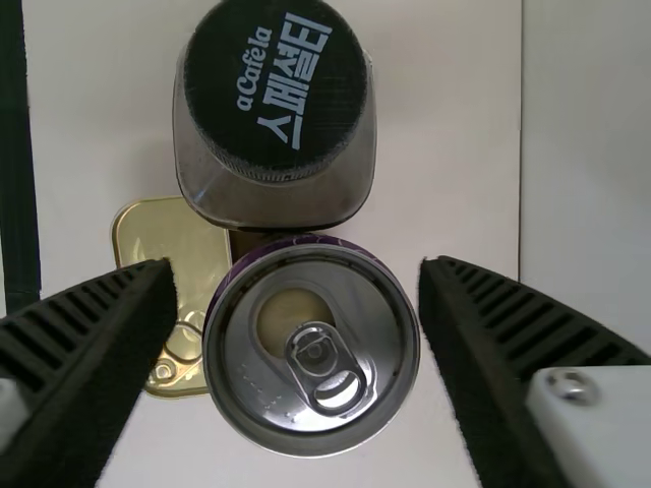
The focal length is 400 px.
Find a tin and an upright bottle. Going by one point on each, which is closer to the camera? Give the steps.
Tin: pixel (179, 264), depth ~ 19.2 cm
Upright bottle: pixel (275, 103), depth ~ 8.2 cm
Depths: 8.2 < 19.2
Answer: upright bottle
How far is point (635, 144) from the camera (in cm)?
18.4
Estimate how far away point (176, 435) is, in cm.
24.6
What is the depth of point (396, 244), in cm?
25.5
